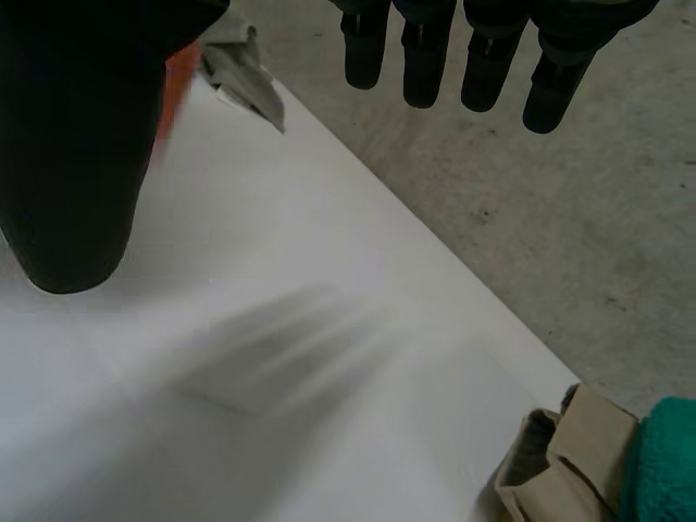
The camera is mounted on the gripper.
Distance between the beige cloth at (575, 458) and the surface at (593, 84) please
No need to be exact. Answer: Approximately 0.48 metres.
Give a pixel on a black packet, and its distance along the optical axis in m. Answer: The camera can't see the black packet from here.
Find the real distance, not the image one, between the surface at (95, 308) and the surface at (375, 328). No need to be exact. Answer: Roughly 0.22 metres.
